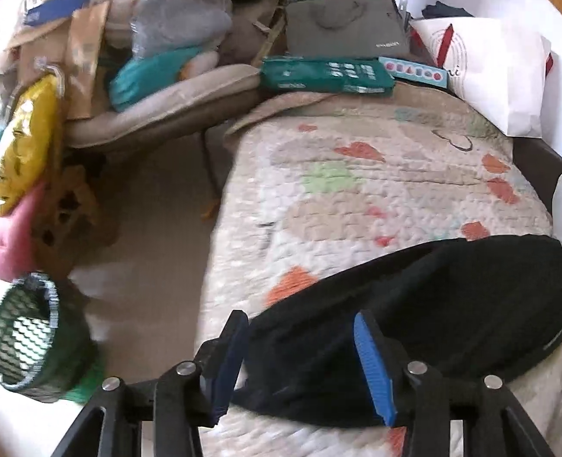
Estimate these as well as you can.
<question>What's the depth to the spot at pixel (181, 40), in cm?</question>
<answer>I'd say 53.7 cm.</answer>
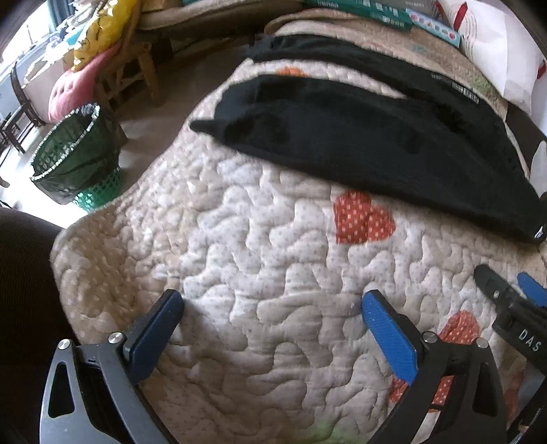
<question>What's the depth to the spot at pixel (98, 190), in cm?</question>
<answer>I'd say 44.4 cm.</answer>
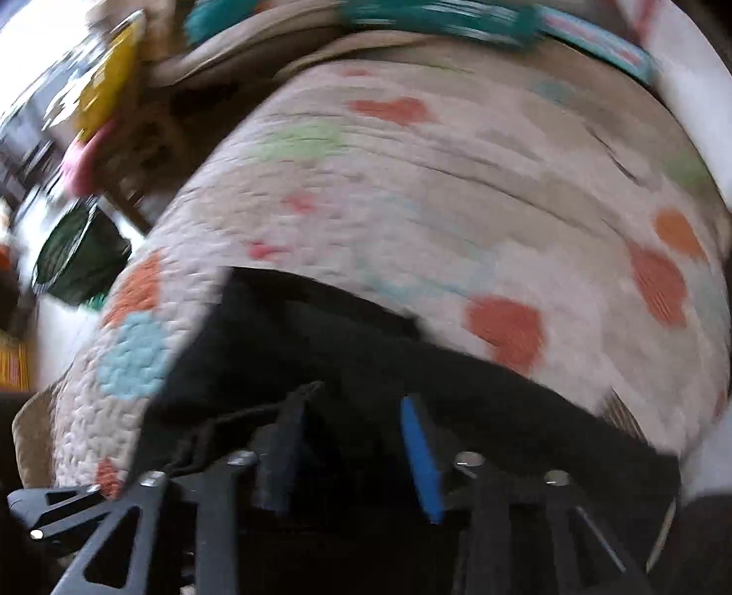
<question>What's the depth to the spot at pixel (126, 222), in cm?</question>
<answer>I'd say 69.1 cm.</answer>
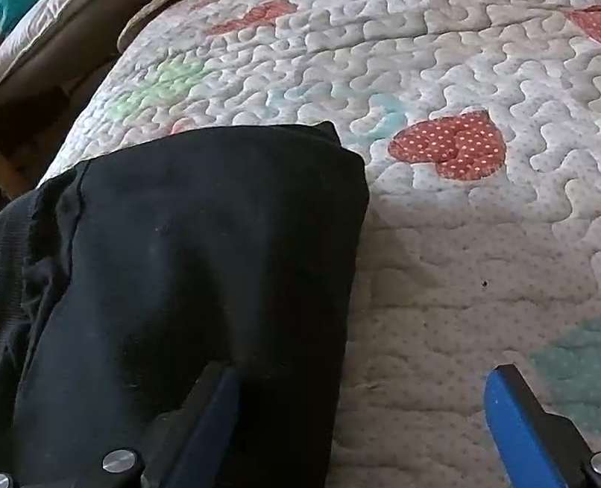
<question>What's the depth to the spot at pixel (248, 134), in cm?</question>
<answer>I'd say 17.9 cm.</answer>
